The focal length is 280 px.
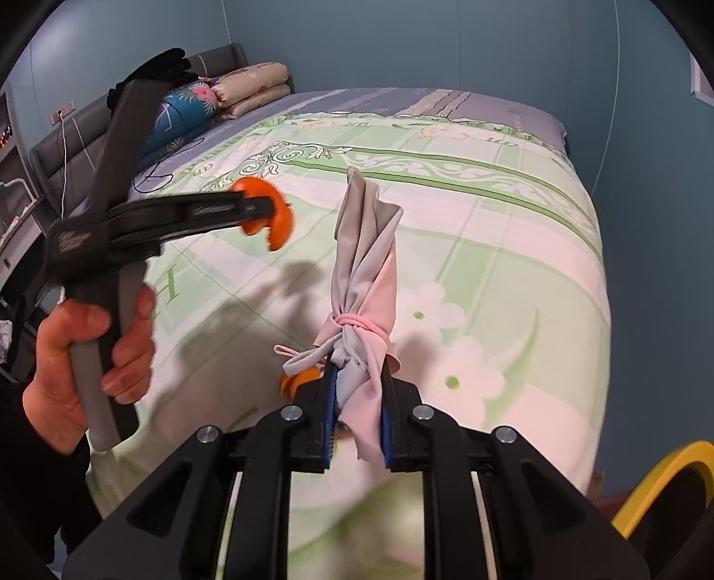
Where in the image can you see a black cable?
(156, 174)

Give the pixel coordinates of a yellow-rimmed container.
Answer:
(661, 482)

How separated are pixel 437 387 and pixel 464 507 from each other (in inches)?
5.17

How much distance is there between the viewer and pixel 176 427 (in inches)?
6.69

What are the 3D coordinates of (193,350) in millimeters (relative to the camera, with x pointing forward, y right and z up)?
(223, -156, -59)

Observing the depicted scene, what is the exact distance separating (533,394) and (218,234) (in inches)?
16.48

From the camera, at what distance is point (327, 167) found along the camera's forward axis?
1.468ft

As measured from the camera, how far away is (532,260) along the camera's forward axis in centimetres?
22.3

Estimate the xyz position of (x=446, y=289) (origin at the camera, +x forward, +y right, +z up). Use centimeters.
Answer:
(22.9, 7.7, -0.1)

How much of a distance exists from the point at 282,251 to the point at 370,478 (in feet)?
0.833

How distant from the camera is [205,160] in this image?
63.9 centimetres

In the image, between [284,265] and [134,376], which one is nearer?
[134,376]

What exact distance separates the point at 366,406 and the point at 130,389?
14.4 centimetres

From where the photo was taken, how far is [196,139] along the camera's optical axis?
1.142m

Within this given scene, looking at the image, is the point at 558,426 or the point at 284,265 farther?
the point at 284,265

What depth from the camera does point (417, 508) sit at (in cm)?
11.8

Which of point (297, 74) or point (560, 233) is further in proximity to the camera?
point (297, 74)

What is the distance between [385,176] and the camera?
15.27 inches

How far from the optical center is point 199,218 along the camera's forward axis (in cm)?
12.1
